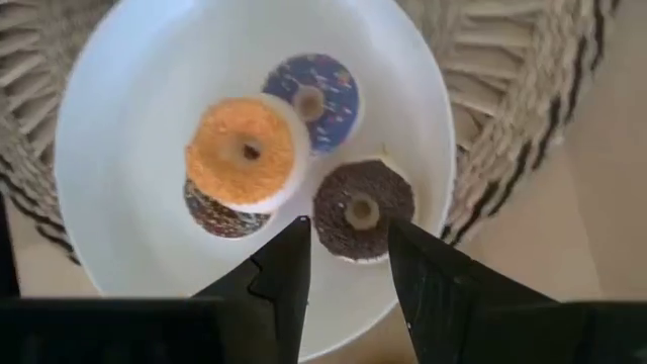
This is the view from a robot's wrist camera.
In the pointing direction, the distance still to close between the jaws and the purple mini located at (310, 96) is 0.058 meters.
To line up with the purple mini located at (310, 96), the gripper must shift left.
